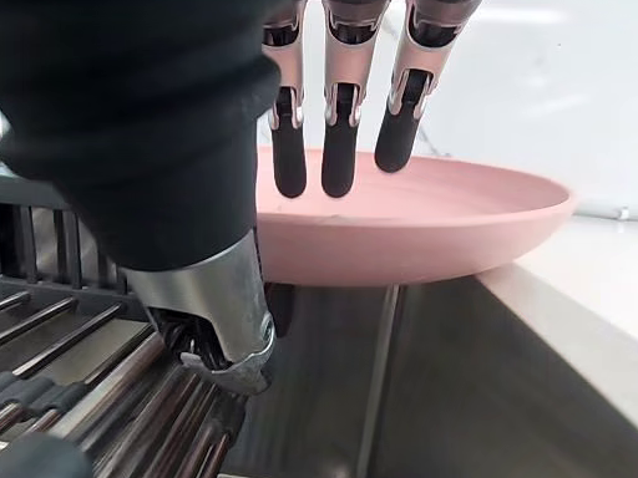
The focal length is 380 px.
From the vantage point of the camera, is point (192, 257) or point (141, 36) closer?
point (141, 36)

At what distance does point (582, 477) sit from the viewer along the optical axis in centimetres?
10.8

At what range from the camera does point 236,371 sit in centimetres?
7.9

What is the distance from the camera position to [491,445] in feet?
0.490

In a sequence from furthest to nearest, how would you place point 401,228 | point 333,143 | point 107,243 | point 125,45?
point 333,143
point 401,228
point 107,243
point 125,45

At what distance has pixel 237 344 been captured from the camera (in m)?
0.075

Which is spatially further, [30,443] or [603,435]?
[603,435]

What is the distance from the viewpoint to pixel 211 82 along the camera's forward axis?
0.047 meters

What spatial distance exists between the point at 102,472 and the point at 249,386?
0.111 ft

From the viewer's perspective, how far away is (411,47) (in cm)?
11.8

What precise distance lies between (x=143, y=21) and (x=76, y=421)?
0.085 metres

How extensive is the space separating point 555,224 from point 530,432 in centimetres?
7.5

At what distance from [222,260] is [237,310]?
0.012 m

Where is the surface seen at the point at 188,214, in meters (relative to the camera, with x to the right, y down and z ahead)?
(-0.020, -0.004, 0.057)

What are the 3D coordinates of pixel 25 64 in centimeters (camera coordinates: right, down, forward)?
(-3.2, -1.9, 4.1)

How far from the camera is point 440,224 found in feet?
0.320

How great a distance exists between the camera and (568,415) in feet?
0.396
